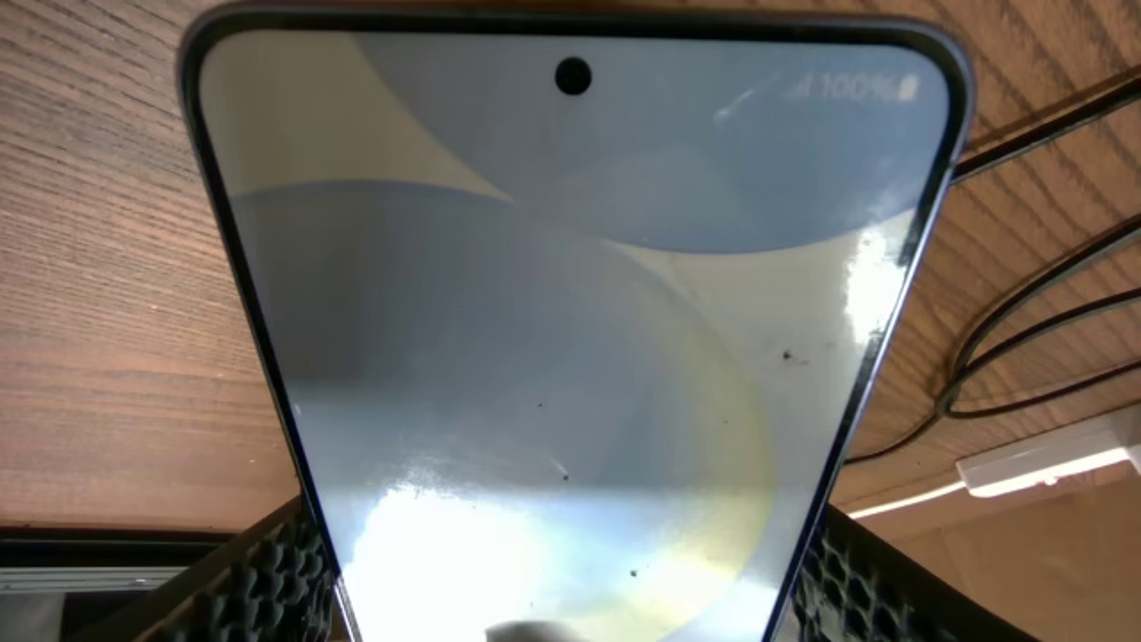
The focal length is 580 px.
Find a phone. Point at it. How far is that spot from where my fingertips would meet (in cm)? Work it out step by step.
Where the fingertips would meet: pixel (566, 527), depth ≈ 9.5 cm
Phone: pixel (576, 216), depth ≈ 6.2 cm
Ahead = object depth - fingertip depth = 6.2 - 9.5 = -3.3 cm
Right of the fingertips ≈ 0.1 cm
Down from the fingertips ≈ -4.5 cm
Total distance = sqrt(ahead^2 + right^2 + down^2) = sqrt((-3.3)^2 + 0.1^2 + (-4.5)^2) = 5.6 cm
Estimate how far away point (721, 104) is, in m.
0.06
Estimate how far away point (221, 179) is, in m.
0.06
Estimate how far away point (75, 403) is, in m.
0.20
